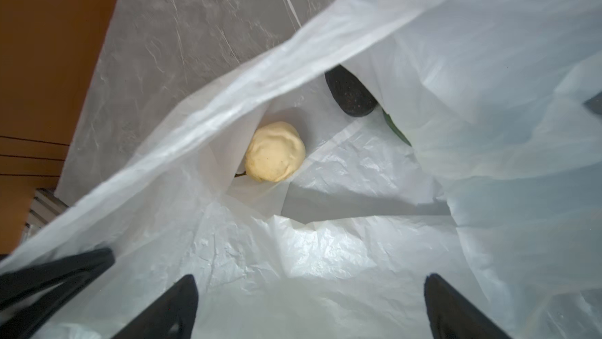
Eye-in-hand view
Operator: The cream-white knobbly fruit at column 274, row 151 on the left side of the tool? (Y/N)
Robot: Y
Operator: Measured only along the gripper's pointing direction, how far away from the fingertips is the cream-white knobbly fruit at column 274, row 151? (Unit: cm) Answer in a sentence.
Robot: The fingertips would draw level with the cream-white knobbly fruit at column 274, row 151 after a forward move of 20.1 centimeters.
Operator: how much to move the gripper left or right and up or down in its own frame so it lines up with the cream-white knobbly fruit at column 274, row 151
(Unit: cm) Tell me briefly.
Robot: You'd move 4.9 centimeters left and 3.6 centimeters down.
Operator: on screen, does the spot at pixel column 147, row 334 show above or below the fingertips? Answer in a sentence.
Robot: In the picture, the spot at pixel column 147, row 334 is below the fingertips.
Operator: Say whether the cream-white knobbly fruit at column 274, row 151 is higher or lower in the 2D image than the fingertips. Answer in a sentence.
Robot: The cream-white knobbly fruit at column 274, row 151 is higher in the 2D image.
